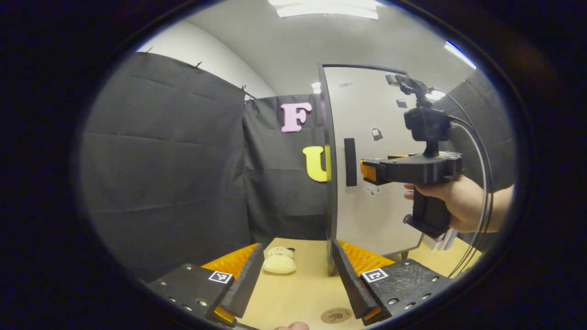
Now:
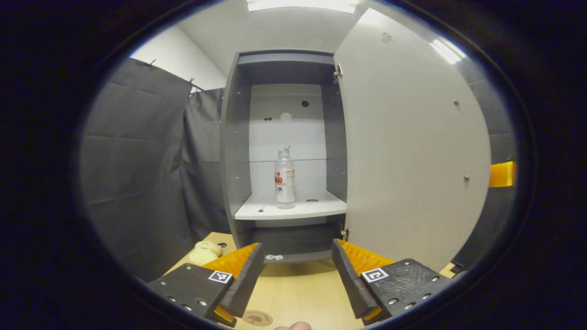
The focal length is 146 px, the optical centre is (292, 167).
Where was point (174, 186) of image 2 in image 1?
[234, 193]
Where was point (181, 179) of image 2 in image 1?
[244, 186]
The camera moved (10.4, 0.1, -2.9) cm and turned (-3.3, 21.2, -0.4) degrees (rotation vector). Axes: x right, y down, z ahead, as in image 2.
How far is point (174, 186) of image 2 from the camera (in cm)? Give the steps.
Same point in image 1: (234, 193)
Lens distortion: too large to triangulate
Estimated depth: about 72.0 cm
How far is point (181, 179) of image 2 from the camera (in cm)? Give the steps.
Same point in image 1: (244, 186)
Lens distortion: too large to triangulate
Estimated depth: about 80.3 cm
